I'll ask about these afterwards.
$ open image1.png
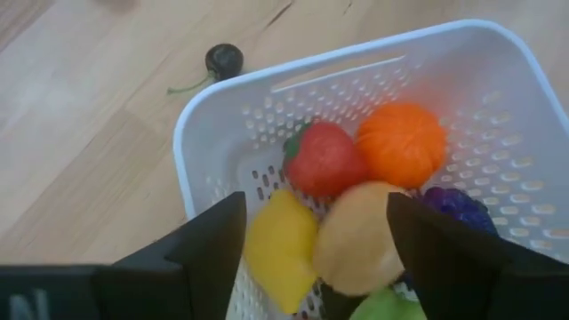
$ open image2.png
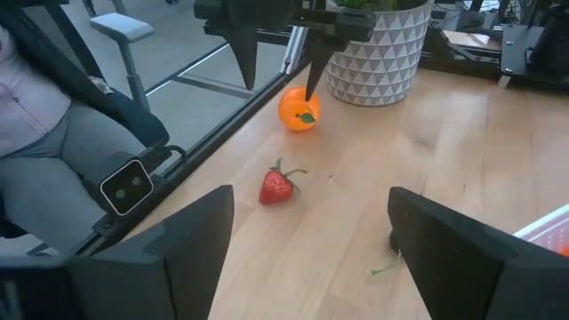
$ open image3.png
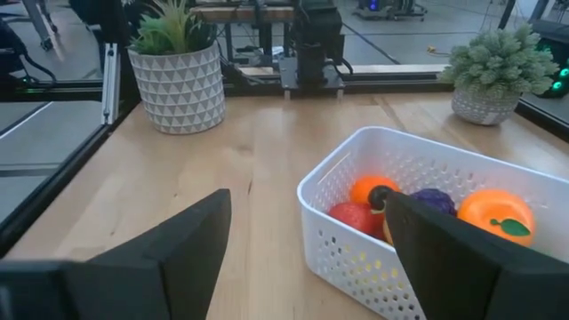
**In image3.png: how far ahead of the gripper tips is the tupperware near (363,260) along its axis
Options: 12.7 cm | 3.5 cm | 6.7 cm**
6.7 cm

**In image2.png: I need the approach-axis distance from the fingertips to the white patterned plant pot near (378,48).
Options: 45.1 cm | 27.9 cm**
27.9 cm

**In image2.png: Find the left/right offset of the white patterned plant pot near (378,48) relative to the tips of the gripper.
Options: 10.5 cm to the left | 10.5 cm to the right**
10.5 cm to the right

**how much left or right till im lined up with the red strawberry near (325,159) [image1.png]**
1.1 cm to the right

